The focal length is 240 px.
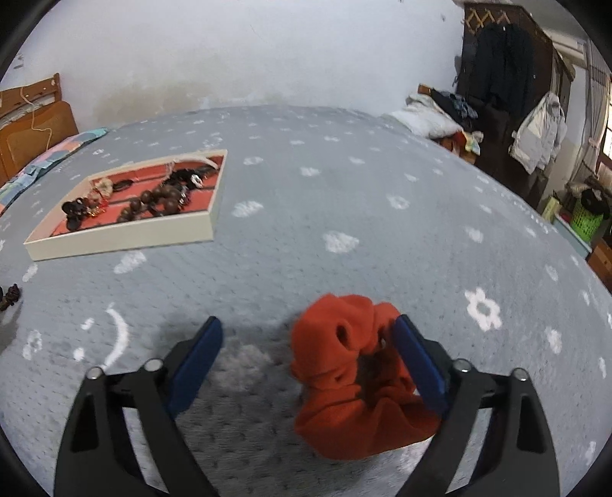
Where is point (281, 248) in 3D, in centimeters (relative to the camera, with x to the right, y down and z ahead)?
(-2.4, -0.3, 22.5)

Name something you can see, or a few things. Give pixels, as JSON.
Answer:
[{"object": "green basket", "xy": [585, 222]}, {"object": "orange scrunchie", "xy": [356, 382]}]

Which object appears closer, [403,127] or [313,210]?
[313,210]

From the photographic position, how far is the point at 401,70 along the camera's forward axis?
1.215 m

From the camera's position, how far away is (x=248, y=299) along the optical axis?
17.3cm

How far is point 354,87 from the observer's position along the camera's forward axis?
4.209ft

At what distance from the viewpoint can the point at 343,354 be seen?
9.3cm

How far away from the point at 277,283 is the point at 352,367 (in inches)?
4.05

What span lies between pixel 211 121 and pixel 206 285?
897 millimetres

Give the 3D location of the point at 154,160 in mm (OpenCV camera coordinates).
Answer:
(-289, -172, 357)

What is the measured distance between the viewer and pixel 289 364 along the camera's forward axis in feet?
0.444

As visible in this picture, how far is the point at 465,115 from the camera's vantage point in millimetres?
1149

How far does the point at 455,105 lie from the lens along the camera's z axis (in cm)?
116.5

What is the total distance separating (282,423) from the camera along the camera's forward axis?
10.6 centimetres

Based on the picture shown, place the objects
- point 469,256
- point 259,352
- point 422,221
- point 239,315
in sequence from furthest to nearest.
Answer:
point 422,221, point 469,256, point 239,315, point 259,352

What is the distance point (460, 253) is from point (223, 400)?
28.0 centimetres

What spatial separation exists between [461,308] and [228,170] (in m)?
0.398

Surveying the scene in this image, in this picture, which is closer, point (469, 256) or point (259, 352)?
point (259, 352)
